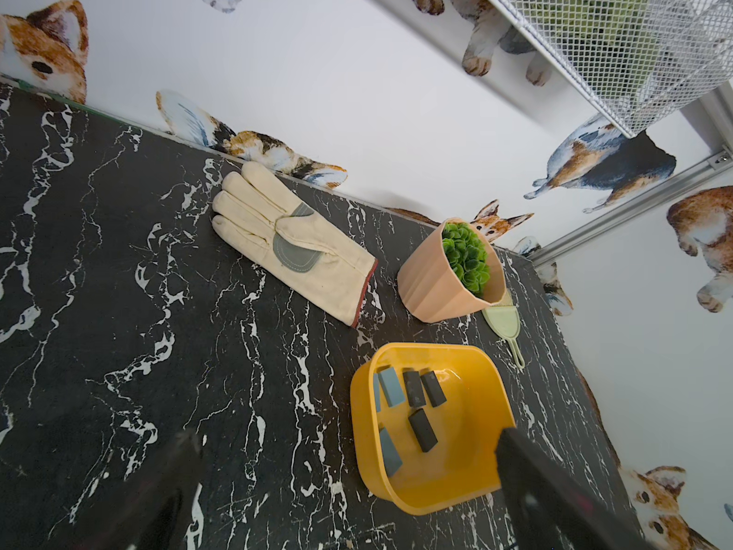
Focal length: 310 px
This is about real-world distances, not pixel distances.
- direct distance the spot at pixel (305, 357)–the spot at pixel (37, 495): 9 inches
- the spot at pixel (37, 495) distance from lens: 9 inches
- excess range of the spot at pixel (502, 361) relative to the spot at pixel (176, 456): 21 inches
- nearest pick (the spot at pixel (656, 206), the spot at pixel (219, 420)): the spot at pixel (219, 420)
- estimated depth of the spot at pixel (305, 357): 15 inches
